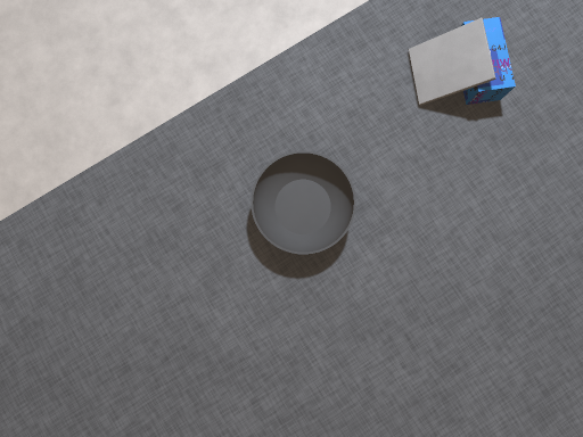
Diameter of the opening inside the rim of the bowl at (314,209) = 10.8 centimeters
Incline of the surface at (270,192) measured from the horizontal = 37°
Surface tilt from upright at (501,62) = 90°
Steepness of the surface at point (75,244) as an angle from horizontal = 0°
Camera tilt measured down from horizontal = 82°
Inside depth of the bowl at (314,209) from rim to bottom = 3.1 centimeters
